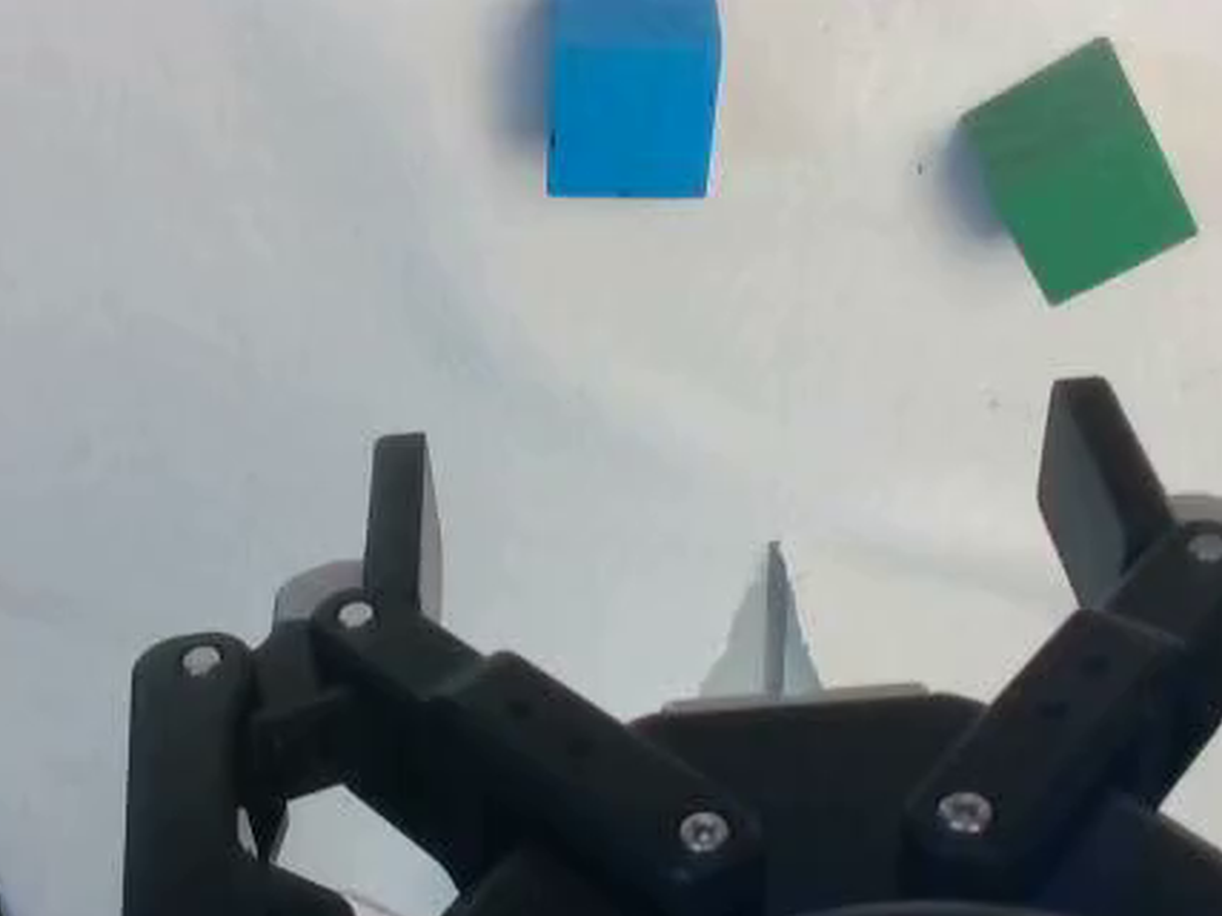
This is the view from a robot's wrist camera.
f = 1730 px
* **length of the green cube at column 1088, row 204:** 2.7 inches
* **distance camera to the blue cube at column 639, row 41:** 19.8 inches
